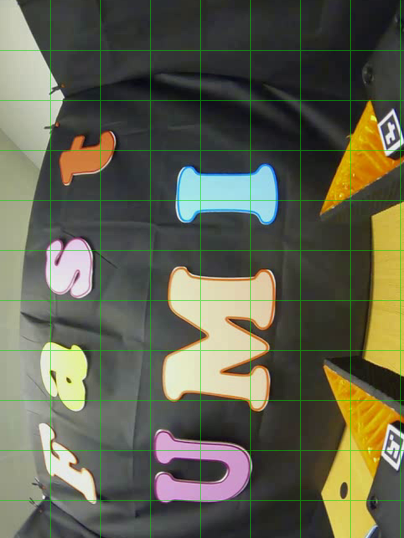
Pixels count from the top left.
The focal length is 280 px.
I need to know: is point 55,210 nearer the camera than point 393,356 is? Nope
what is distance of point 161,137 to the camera Approx. 31.1 inches
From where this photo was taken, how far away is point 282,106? Approx. 29.5 inches
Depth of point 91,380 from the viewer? Approx. 29.2 inches
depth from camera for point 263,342 Approx. 25.5 inches
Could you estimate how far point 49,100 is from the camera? Approx. 45.5 inches
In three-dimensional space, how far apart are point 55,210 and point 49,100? Approx. 39.9 inches
